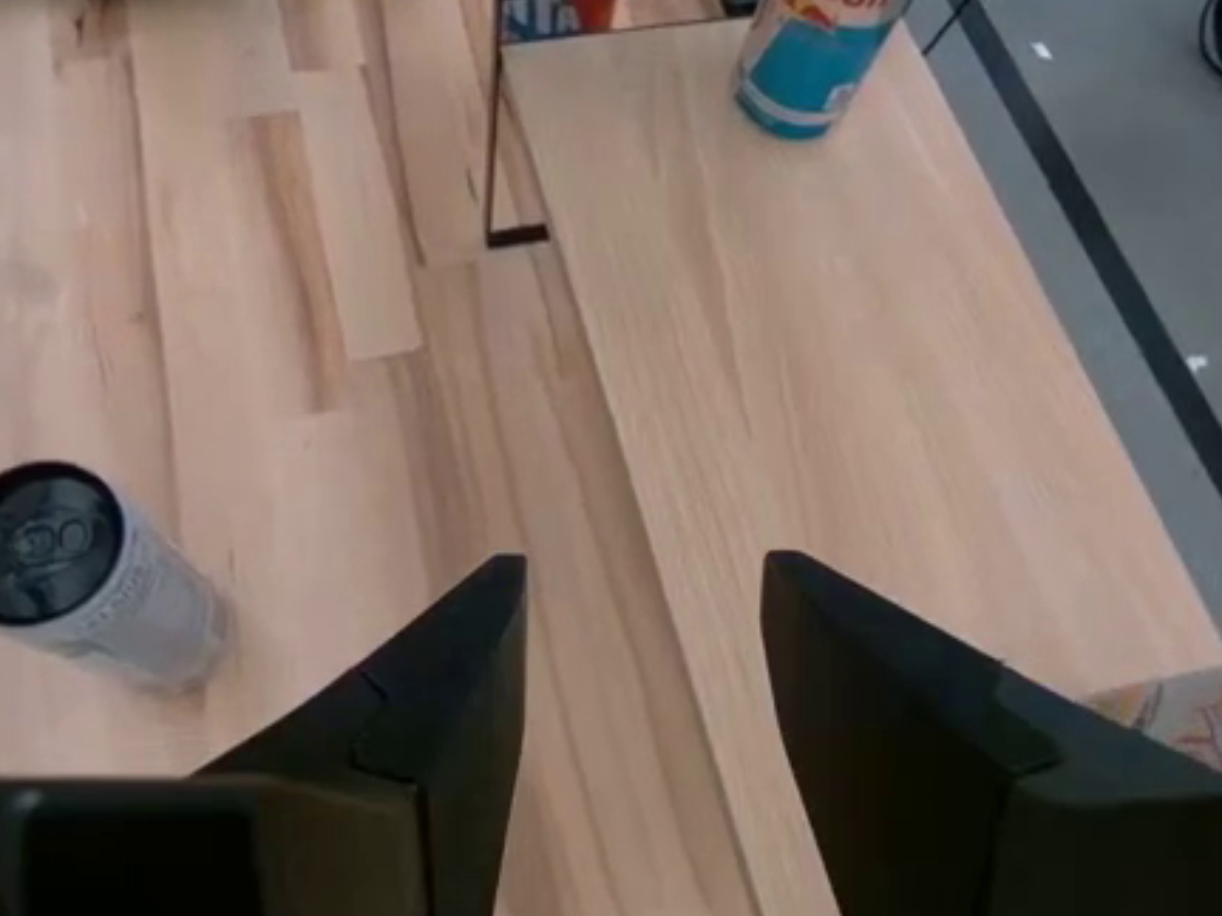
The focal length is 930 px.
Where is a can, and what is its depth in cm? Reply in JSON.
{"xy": [69, 577], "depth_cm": 29.0}
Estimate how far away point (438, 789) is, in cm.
6.0
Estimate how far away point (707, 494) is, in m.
0.335
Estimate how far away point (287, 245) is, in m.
0.523
